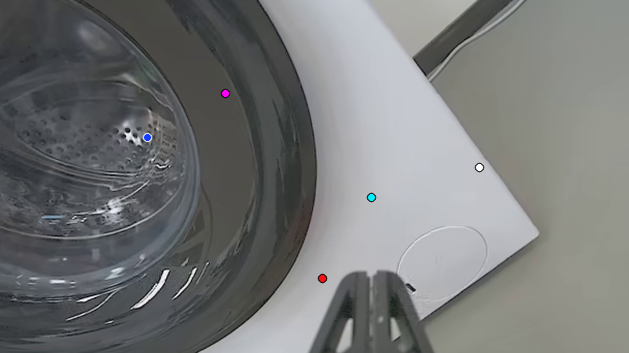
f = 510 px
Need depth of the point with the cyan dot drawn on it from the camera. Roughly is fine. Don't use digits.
Four hundred ninety-eight millimetres.
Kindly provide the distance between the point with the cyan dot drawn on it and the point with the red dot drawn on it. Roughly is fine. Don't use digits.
One hundred eight millimetres.
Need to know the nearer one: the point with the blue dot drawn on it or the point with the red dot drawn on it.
The point with the blue dot drawn on it.
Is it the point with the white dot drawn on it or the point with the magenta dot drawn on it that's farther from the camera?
The point with the white dot drawn on it.
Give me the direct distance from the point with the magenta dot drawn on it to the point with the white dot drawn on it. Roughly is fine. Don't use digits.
Two hundred fifty-seven millimetres.
